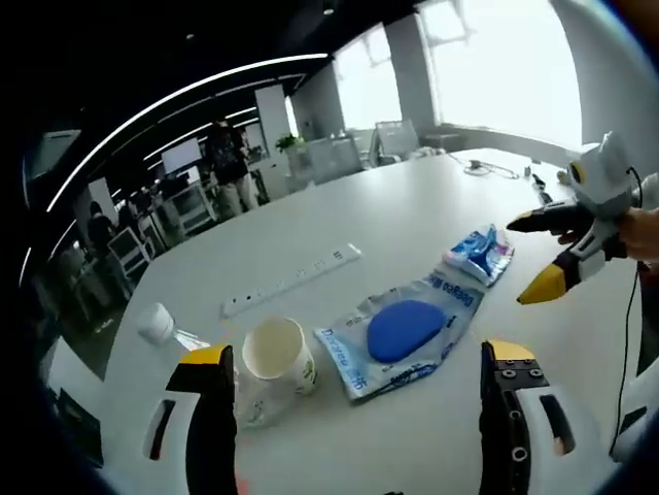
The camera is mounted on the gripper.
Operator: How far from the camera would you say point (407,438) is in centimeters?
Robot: 15.3
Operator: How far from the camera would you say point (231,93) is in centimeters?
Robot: 341.9
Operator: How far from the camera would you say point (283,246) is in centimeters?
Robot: 51.8
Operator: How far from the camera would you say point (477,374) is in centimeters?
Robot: 19.1
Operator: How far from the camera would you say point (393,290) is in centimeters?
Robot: 31.4
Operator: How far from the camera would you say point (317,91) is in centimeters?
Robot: 405.0
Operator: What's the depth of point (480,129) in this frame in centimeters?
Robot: 167.5
